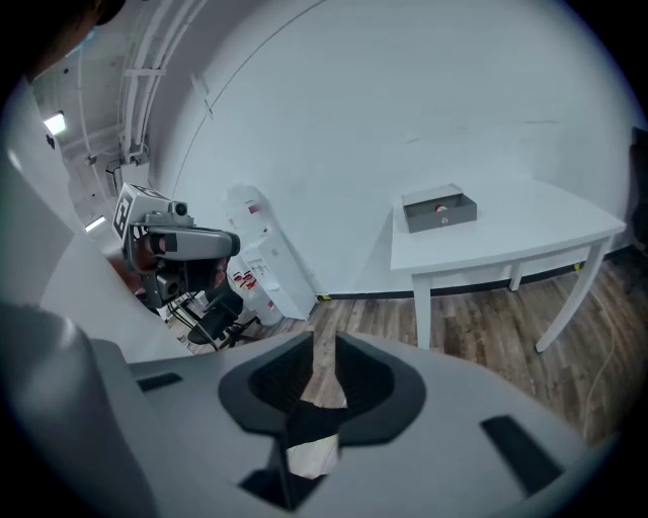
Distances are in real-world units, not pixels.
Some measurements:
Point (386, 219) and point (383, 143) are 16.0 inches apart.
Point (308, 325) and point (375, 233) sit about 34.9 inches from each other.
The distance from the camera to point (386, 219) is 32.6 inches.
